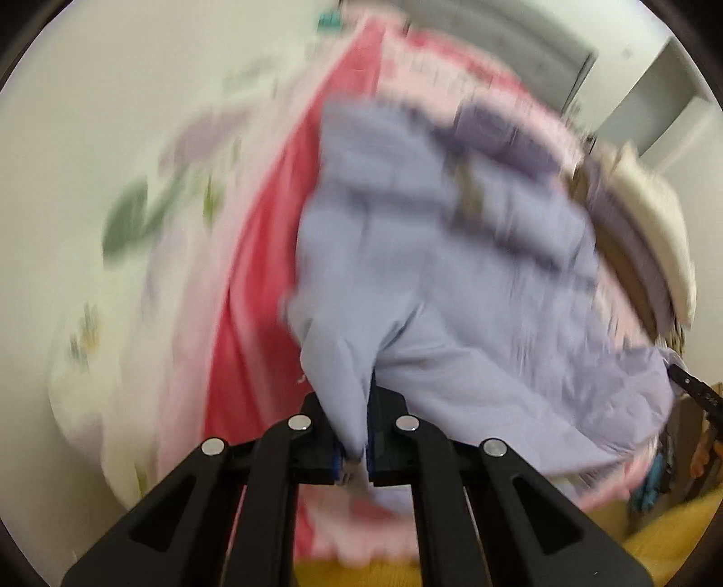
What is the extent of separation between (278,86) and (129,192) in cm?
37.5

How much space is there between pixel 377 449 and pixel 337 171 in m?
0.253

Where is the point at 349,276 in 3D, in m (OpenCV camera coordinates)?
(-0.007, -0.022, 0.223)

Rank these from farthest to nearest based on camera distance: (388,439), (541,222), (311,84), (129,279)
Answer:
(311,84) → (541,222) → (129,279) → (388,439)

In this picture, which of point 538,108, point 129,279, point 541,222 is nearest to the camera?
point 129,279

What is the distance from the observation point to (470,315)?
0.243 meters

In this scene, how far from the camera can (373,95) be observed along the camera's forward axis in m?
0.461

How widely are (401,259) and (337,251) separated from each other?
0.057m

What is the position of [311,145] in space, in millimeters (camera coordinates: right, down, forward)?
(-60, -206, 316)

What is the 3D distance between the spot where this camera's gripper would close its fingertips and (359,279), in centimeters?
10.9

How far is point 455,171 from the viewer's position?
28.4 cm

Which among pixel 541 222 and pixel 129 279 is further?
pixel 541 222

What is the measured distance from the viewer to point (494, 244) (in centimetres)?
28.0

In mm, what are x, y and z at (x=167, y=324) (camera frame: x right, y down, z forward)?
(-182, 20, 223)

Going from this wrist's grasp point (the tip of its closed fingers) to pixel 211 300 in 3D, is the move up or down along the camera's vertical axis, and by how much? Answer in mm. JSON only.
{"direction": "up", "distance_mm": 38}

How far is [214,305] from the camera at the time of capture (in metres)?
0.235

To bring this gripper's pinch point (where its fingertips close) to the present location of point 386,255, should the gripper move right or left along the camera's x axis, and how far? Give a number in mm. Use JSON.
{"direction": "right", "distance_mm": 25}

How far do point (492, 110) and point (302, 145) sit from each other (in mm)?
281

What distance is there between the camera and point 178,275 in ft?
0.781

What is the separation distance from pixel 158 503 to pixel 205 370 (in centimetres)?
19.9

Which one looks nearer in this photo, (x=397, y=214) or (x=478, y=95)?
(x=397, y=214)

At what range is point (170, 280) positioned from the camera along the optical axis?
0.235m

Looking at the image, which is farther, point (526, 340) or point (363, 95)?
point (363, 95)

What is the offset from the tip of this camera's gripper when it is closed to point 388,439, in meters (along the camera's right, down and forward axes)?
(0.009, 0.002, -0.060)

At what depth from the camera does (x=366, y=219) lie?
25.0 cm

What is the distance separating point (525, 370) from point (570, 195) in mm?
610

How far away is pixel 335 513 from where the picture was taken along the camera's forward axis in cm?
17.8
